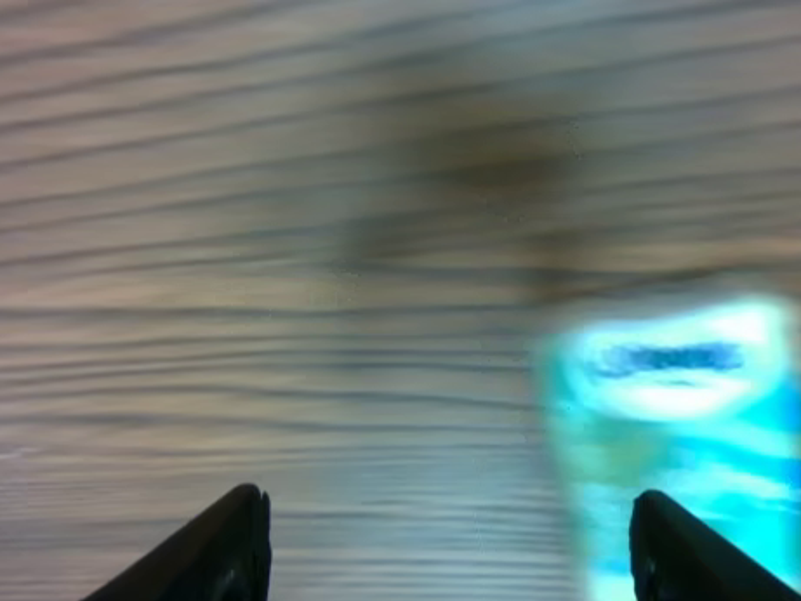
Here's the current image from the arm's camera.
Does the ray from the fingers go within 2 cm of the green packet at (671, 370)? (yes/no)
No.
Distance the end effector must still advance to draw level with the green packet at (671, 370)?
Approximately 5.4 cm.
